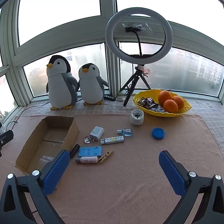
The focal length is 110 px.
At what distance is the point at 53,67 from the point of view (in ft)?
1.462

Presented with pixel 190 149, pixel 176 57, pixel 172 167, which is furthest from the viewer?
pixel 176 57

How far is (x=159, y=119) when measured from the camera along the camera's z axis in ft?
1.441

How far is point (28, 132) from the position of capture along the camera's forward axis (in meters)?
0.425

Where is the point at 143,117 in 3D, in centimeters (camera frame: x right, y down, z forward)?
(11.8, 2.0, 39.3)

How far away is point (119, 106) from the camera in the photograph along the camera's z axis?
1.775 feet

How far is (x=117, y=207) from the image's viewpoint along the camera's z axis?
0.187 meters

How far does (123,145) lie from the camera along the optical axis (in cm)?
34.9

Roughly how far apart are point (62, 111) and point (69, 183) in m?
0.397

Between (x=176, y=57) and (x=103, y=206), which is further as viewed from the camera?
(x=176, y=57)

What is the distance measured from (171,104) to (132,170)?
1.065 ft

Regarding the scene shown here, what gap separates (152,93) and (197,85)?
0.389 meters

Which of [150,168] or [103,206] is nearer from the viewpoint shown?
[103,206]

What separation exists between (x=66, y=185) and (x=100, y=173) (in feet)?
0.374

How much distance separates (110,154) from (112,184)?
0.323ft

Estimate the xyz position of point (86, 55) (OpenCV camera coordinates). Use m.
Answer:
(-0.137, -0.315, 0.518)

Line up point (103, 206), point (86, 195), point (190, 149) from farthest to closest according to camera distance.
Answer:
point (190, 149) → point (86, 195) → point (103, 206)

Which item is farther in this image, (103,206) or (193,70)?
(193,70)

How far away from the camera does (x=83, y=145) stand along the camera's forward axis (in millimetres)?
357

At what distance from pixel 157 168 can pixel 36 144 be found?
45.4 cm

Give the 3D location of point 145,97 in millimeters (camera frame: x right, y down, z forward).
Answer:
(175, -79, 545)

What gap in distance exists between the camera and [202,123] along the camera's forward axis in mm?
391

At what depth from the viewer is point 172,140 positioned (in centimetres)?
34.1
